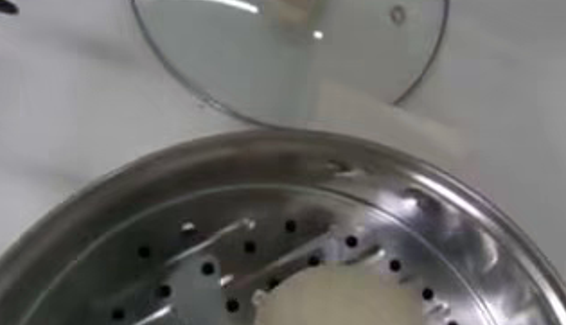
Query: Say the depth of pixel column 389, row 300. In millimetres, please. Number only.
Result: 230
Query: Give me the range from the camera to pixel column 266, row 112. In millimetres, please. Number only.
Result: 500
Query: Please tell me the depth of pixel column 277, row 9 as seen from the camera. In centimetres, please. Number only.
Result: 50.8
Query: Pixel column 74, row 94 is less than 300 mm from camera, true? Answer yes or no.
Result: no
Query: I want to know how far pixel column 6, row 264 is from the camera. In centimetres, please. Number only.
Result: 22.6
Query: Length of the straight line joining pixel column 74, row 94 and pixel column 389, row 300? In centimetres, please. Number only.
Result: 34.4
